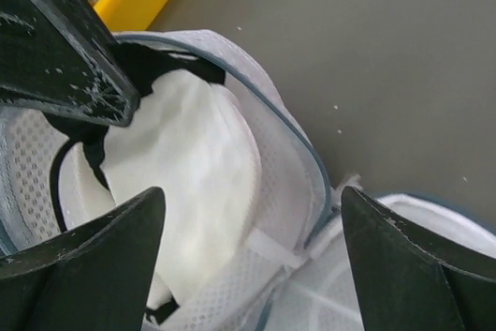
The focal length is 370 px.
Q: To get rid of the yellow plastic tray @ (129, 5) with a single half-width crop, which side should I cut away, left or right?
A: right B: left
A: B
Q: If the yellow plastic tray @ (129, 5) were pushed to the right in the image, would it end up nearer the photo's centre?
A: yes B: no
A: A
